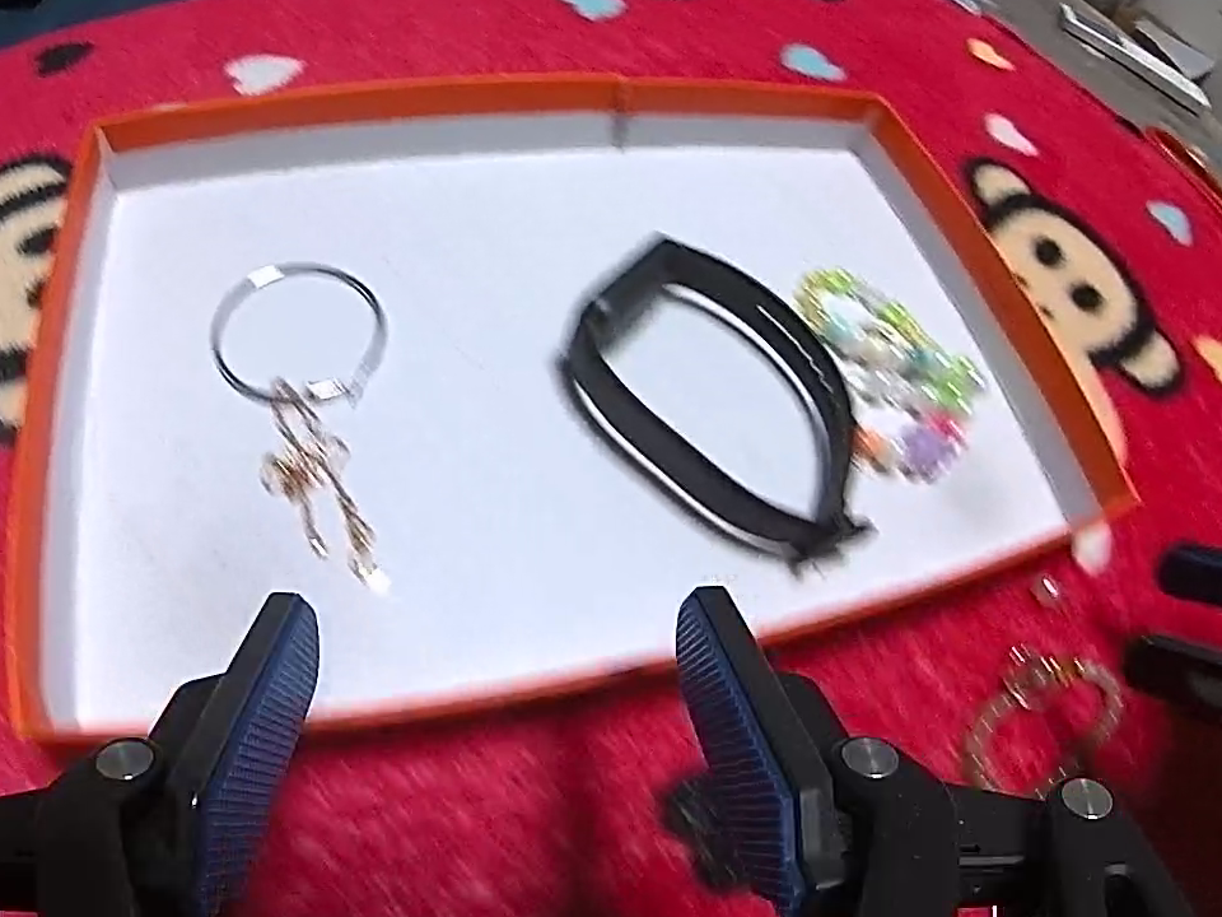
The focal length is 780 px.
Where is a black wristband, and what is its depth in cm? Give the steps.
Location: (667, 265)
Edge pixels: (602, 285), (846, 495)
Span in pixels = sqrt((846 - 602)**2 + (495 - 285)**2) = 322 px
True span ~ 8.6 cm
Depth = focal length * true span / span in pixels = 780 * 8.6 / 322 = 20.8 cm
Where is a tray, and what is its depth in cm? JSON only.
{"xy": [540, 563], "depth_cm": 18.8}
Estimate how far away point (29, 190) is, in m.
0.25
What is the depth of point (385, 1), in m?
0.34
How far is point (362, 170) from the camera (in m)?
0.26
